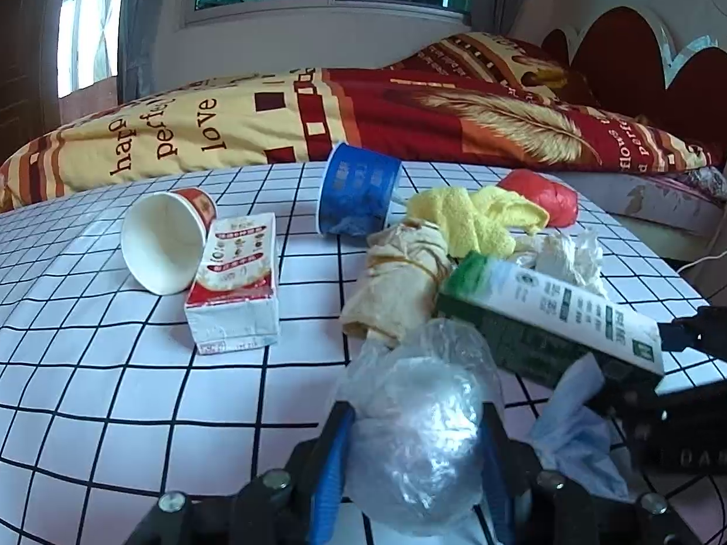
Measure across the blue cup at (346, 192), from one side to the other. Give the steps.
True span ≈ 5.2 cm
Edges: (320, 185), (389, 205)
Apparent span = √((389 - 320)² + (205 - 185)²) = 72 px
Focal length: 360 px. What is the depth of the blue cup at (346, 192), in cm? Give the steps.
Depth = focal length · true span / apparent span = 360 · 5.2 / 72 = 26.0 cm
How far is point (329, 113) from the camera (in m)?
0.46
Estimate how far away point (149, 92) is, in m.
1.24
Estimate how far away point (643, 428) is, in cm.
11.9
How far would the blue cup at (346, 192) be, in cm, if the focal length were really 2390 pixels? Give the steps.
Depth = focal length · true span / apparent span = 2390 · 5.2 / 72 = 172.6 cm
